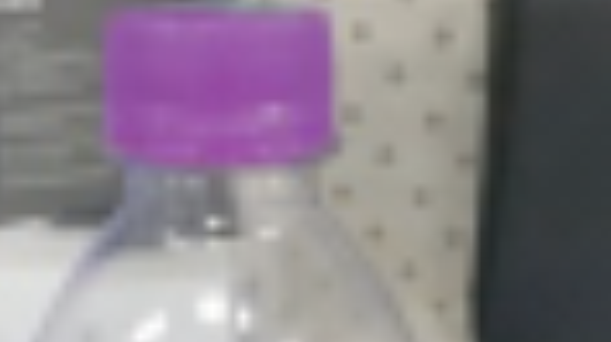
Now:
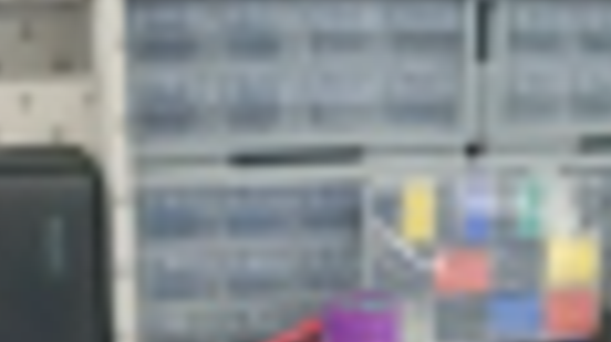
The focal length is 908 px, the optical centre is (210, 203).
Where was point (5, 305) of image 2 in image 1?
[570, 156]
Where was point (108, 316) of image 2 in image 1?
out of view
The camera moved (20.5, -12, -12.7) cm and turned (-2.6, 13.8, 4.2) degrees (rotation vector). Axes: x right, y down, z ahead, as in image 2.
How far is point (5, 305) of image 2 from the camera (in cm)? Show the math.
Match in image 1: (570, 156)
Lens distortion: too large to triangulate
Estimated depth ~ 58.5 cm
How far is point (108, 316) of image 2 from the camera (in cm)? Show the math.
Match in image 1: out of view, so can't triangulate
Estimated depth ~ 60.7 cm
